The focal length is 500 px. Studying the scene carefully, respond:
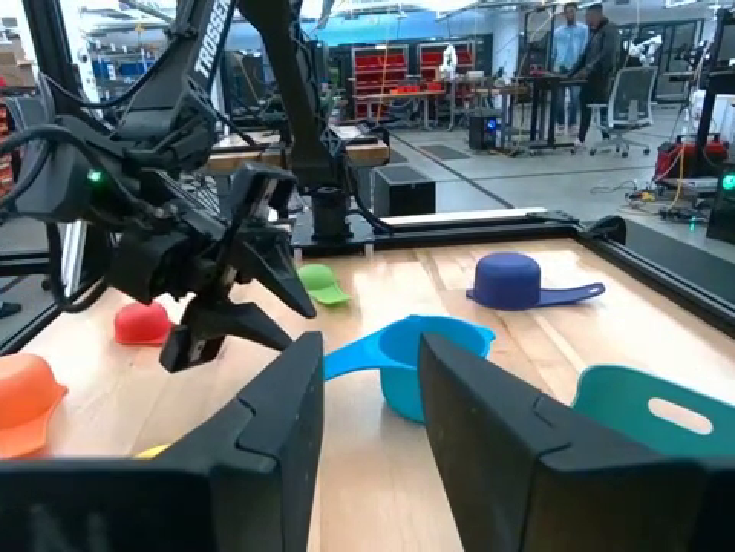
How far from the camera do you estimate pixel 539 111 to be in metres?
5.011

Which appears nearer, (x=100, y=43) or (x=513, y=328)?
(x=513, y=328)

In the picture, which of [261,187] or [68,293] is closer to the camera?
[261,187]

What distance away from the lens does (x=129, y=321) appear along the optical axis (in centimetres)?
50.4

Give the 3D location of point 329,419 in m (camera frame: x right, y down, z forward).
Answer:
(-0.030, 0.111, 0.386)

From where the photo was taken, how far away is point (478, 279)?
571 millimetres

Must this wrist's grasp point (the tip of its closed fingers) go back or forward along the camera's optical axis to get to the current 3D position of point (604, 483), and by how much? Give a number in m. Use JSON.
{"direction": "back", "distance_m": 0.061}

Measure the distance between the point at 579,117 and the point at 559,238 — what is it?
4.770m

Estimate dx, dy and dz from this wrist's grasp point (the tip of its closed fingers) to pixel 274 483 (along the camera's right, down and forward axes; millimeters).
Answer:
(-13, 6, -54)

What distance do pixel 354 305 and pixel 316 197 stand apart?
228 mm

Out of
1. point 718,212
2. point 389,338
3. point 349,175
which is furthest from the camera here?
point 718,212

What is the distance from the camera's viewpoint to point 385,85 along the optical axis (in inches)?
194.27

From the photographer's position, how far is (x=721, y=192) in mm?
3277

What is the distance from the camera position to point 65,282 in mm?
642

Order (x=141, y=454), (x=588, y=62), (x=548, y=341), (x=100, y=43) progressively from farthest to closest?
(x=588, y=62)
(x=100, y=43)
(x=548, y=341)
(x=141, y=454)

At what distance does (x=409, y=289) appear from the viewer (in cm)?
62.1

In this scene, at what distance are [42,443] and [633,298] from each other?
58.7cm

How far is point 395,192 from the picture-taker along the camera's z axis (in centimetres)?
261.0

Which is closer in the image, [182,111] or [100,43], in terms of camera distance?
[182,111]

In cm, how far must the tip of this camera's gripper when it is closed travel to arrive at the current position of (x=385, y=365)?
25.3

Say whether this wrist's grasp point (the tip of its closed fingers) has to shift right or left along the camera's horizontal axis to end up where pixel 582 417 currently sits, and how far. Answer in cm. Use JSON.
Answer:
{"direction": "right", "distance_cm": 2.7}

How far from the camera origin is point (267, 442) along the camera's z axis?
61 millimetres

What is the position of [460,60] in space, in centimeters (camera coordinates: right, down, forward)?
(90.5, -212.1, 494.0)

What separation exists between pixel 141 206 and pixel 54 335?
0.294 metres

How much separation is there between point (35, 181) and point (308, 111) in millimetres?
377

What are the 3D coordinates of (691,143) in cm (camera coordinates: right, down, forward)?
(230.2, -94.6, 369.0)

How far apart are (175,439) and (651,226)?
3.898 meters
